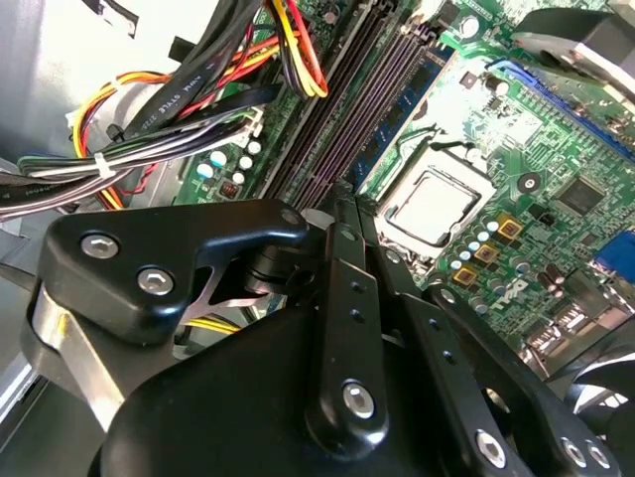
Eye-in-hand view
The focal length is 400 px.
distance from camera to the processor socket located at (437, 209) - 20.5 cm
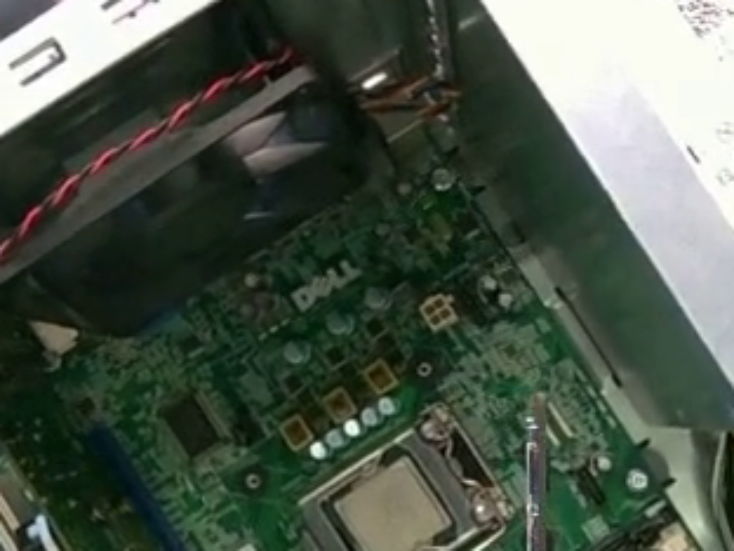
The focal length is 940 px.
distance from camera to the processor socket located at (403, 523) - 32.8 cm
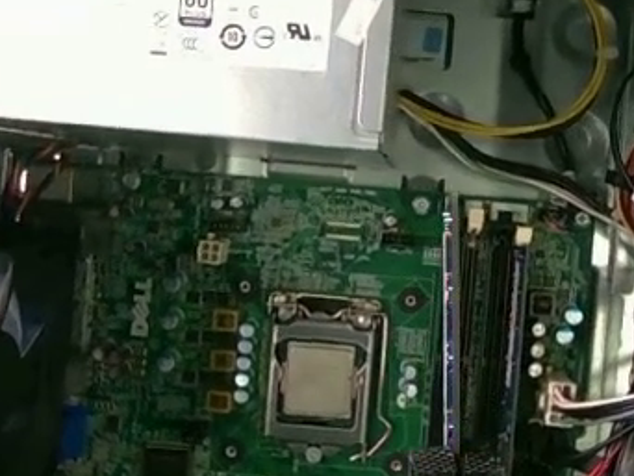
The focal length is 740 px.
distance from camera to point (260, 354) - 34.0 cm
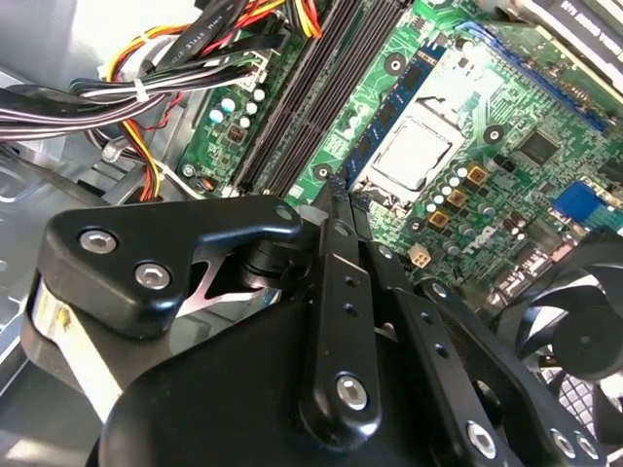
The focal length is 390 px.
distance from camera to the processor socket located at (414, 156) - 23.2 cm
